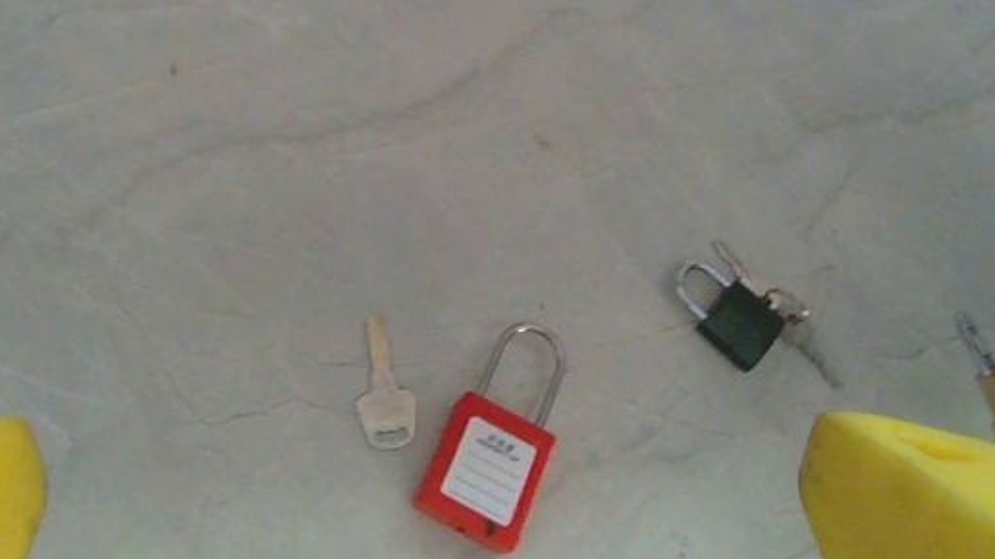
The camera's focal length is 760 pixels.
Prompt: Which sideways direction should the gripper take to line up with the red padlock?
Response: Right.

Prompt: Say the single loose key slides left. Does it end up farther from the gripper?
Response: Yes.

